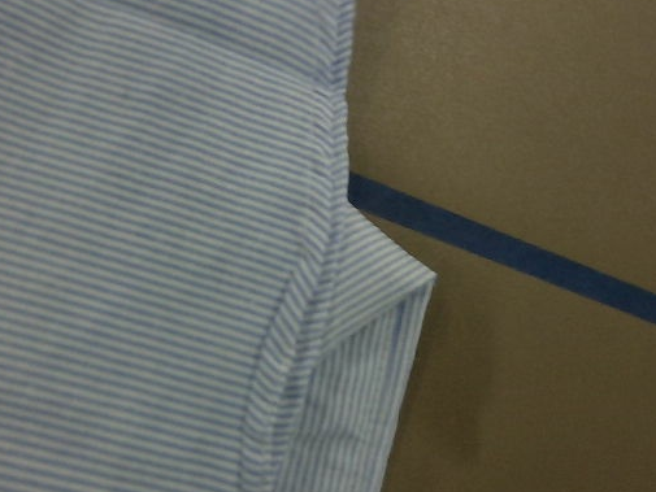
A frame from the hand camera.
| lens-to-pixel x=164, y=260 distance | 0.159 metres |
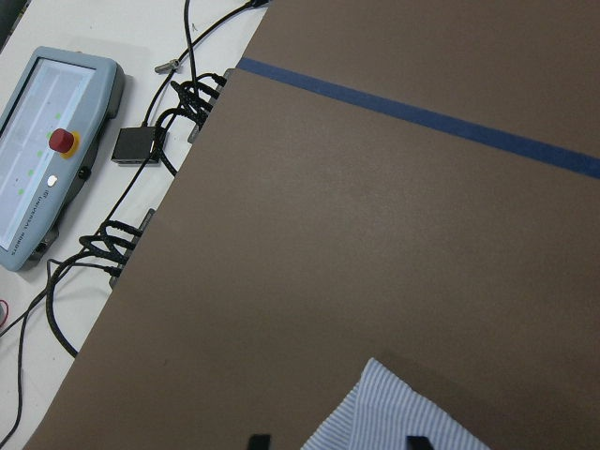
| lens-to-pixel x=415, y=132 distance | 0.258 metres |
